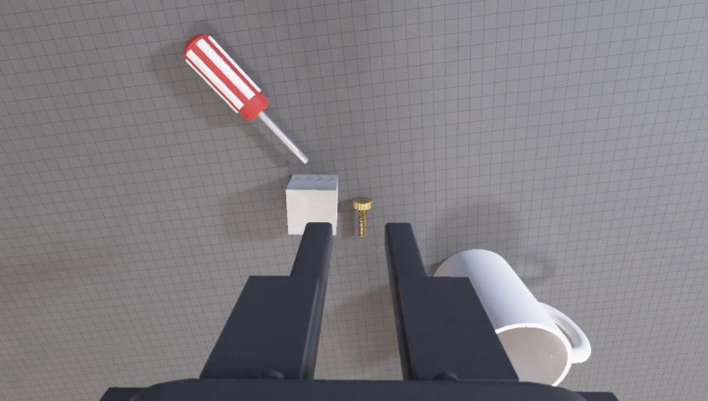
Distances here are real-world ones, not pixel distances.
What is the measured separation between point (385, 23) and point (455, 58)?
5.4cm

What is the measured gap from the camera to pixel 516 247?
11.59 inches

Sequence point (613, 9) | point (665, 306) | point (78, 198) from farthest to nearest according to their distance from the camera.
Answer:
point (665, 306) > point (78, 198) > point (613, 9)

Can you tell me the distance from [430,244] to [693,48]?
229 mm

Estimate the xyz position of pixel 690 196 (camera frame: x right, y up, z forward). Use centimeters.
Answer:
(27.7, 0.3, 27.9)

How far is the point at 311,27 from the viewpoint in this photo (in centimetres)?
22.6

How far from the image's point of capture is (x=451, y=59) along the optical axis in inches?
9.26

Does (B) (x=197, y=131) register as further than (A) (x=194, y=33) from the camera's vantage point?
Yes

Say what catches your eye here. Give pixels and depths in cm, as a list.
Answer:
- block (311, 201): 23.7 cm
- bolt (361, 205): 26.1 cm
- mug (520, 310): 22.3 cm
- screwdriver (231, 83): 21.9 cm

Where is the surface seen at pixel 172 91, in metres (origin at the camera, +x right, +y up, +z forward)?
(-0.129, 0.077, 0.240)

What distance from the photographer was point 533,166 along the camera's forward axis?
0.873 ft

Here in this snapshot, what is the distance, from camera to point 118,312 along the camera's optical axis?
31.3 cm

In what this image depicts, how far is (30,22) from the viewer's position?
0.728 ft

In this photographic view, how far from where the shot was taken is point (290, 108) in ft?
0.806

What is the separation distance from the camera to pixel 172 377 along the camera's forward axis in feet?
1.135

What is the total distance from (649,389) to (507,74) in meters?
0.382

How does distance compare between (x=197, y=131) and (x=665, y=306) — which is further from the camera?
(x=665, y=306)

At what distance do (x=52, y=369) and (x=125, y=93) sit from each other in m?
0.299
